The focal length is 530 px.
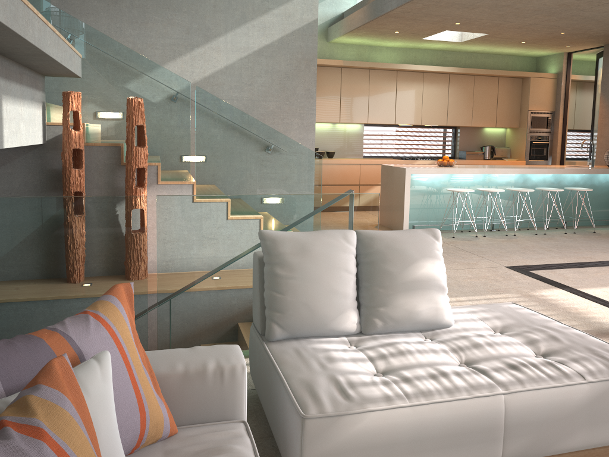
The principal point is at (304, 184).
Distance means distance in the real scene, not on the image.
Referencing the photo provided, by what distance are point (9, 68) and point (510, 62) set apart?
368 inches

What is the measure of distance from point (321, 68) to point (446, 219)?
11.0ft

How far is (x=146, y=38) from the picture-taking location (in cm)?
603

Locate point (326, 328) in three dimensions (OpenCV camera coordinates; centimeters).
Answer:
(10, 67, 242)

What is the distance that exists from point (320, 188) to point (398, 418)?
3.63 metres

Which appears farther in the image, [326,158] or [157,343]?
[326,158]

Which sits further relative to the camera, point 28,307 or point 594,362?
point 28,307

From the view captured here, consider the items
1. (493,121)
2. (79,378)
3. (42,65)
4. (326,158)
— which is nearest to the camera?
(79,378)

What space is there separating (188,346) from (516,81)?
351 inches

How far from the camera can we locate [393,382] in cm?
200

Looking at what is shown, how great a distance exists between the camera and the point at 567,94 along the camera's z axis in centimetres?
992

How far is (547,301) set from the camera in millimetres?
4345

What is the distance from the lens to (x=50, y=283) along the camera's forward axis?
9.14 feet

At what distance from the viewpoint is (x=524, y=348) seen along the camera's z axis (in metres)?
2.37

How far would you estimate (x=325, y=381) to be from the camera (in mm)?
1981

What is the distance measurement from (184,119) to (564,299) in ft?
12.2

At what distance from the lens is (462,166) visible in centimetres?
767

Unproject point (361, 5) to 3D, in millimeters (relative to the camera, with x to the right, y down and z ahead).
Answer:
(934, -2917, 8554)

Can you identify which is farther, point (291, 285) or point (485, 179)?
point (485, 179)

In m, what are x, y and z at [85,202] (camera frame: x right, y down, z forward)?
(-1.16, 0.10, 2.79)

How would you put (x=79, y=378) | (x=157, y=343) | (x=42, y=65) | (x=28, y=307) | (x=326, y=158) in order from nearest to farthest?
1. (x=79, y=378)
2. (x=28, y=307)
3. (x=157, y=343)
4. (x=42, y=65)
5. (x=326, y=158)

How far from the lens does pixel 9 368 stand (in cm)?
120

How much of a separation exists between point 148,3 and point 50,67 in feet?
8.12
